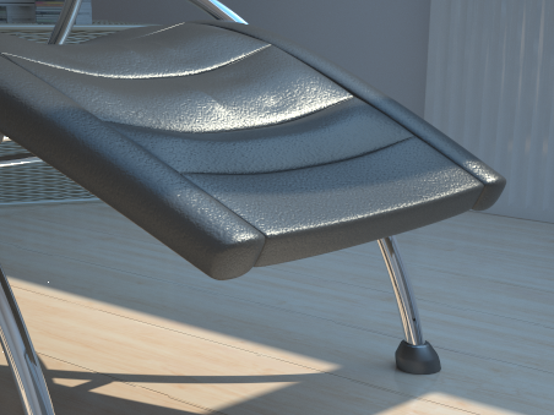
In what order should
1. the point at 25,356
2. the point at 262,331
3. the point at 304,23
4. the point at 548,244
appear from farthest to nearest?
the point at 304,23, the point at 548,244, the point at 262,331, the point at 25,356

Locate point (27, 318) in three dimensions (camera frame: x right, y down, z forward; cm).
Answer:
(-47, 21, 202)

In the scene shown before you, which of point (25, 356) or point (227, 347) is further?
point (227, 347)

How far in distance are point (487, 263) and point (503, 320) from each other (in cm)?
47

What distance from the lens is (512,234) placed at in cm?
288

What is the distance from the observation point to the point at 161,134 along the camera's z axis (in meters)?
1.28

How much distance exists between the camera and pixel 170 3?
4.00m

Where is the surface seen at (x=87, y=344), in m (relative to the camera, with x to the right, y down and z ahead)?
(-0.33, 0.24, 1.87)

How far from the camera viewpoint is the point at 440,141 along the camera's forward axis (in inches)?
62.6

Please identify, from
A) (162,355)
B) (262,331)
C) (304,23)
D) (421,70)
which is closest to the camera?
(162,355)

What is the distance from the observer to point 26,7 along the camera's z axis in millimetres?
3389

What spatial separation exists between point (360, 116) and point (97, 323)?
0.71 meters

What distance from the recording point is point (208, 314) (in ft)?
6.82

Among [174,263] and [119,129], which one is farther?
[174,263]

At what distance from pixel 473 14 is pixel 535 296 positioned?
1.12 metres

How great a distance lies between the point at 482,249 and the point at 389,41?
3.23ft

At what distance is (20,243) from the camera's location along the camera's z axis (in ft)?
8.73

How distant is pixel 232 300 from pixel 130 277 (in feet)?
0.94

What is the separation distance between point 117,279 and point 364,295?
532 millimetres

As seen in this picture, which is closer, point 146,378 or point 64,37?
point 146,378

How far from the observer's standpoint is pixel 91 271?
2395 millimetres

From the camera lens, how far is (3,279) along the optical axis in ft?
4.00

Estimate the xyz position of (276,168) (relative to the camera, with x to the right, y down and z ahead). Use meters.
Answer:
(0.00, -0.05, 1.36)
